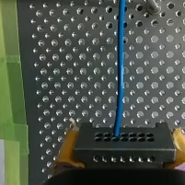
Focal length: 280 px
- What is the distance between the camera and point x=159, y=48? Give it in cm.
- approx. 35.5cm
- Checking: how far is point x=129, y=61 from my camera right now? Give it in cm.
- approx. 36.9cm
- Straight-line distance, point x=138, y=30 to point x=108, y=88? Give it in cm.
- approx. 8.8cm
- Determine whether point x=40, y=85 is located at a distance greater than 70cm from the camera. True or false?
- false
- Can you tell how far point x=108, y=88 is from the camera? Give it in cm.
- approx. 38.4cm
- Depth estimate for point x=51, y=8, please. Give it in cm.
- approx. 39.3cm
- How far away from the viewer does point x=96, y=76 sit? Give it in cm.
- approx. 38.7cm
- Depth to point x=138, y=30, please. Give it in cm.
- approx. 36.1cm
